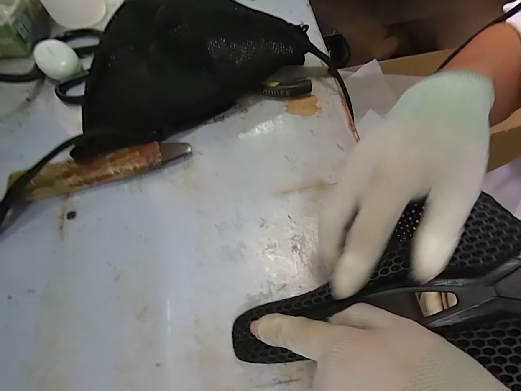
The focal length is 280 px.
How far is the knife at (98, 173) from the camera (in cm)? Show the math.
Opposite edges: (26, 187), (191, 146)
Real size across the line of sight: about 18.5 cm
Apparent size = sqrt((191 - 26)^2 + (187 - 146)^2) = 170 px
Depth = focal length * real size / apparent size = 280 * 18.5 / 170 = 30.5 cm
